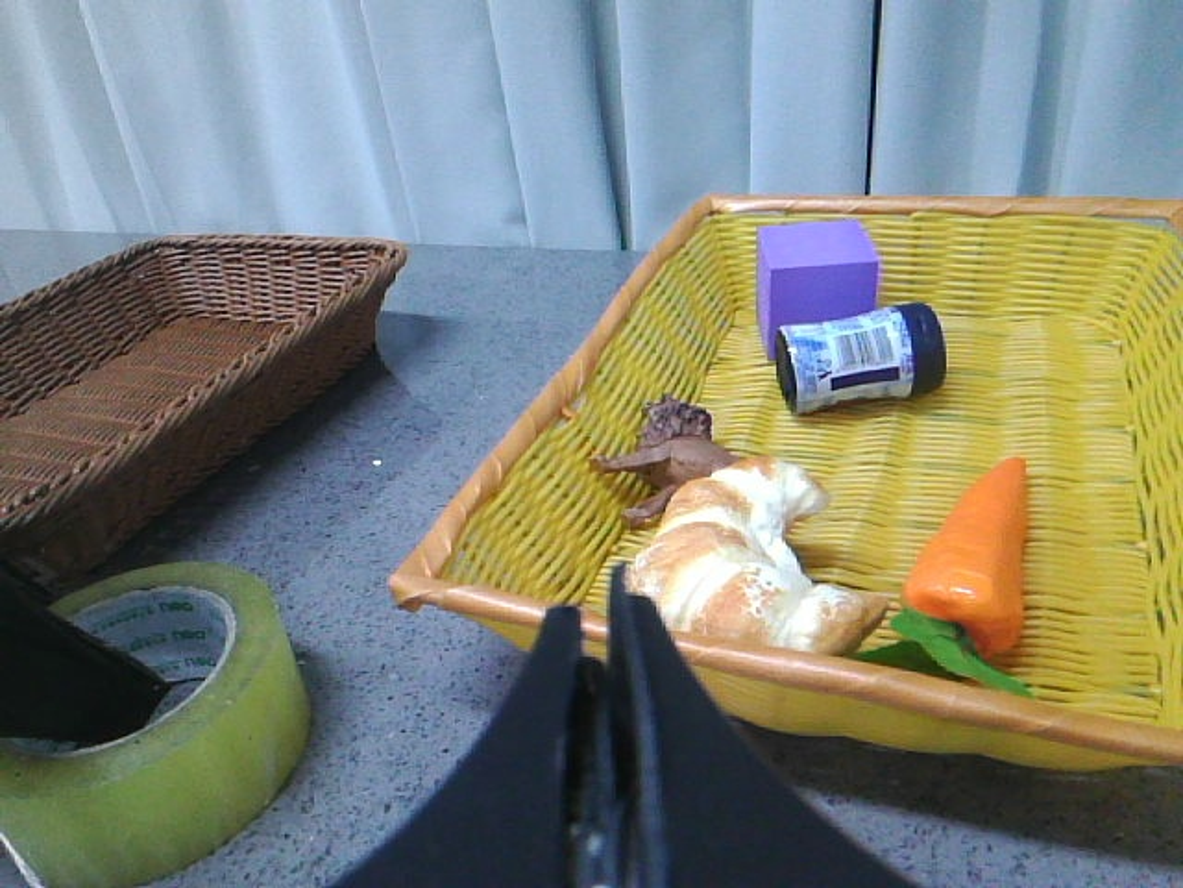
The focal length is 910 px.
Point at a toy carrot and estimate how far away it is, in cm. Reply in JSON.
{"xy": [967, 574], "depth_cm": 31.5}
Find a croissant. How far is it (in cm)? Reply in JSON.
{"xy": [721, 572], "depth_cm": 31.4}
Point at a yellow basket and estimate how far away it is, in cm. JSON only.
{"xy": [1054, 295], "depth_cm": 53.7}
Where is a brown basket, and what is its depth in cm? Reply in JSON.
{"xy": [150, 361], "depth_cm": 62.8}
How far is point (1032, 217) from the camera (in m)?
0.527
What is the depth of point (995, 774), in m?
0.302
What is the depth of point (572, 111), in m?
0.709
